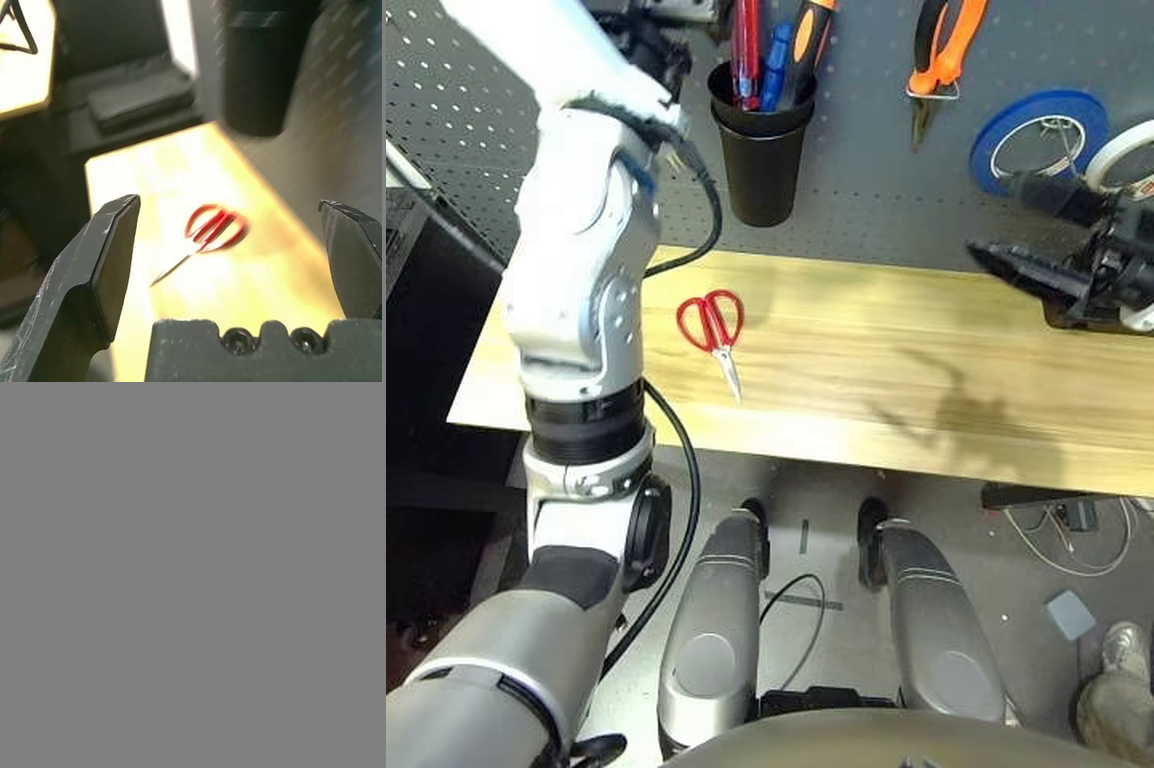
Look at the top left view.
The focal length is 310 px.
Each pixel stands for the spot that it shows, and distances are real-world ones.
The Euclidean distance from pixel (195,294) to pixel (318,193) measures eight inches.
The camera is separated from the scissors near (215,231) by eighteen inches.
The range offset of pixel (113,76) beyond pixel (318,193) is forty inches.
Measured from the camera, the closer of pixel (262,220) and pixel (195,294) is pixel (195,294).
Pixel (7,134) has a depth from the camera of twenty-eight inches.
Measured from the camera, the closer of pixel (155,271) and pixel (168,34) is pixel (155,271).
